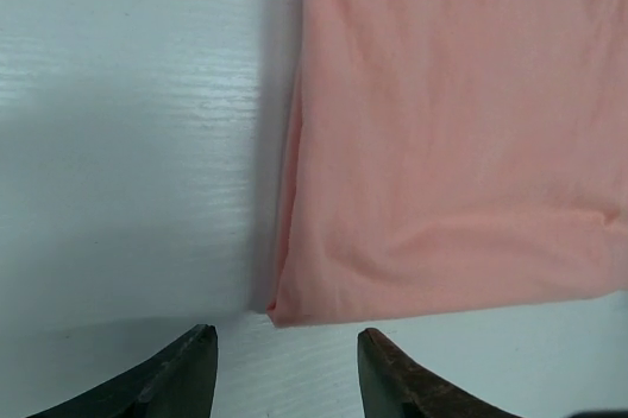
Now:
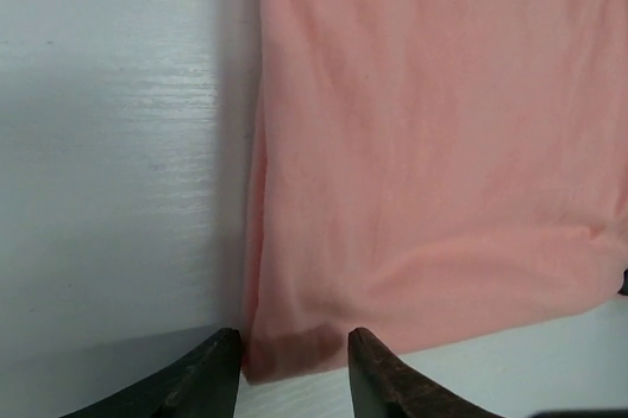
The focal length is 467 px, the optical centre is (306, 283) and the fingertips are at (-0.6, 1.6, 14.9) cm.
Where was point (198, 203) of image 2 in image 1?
[234, 190]
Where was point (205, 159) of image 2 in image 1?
[243, 153]
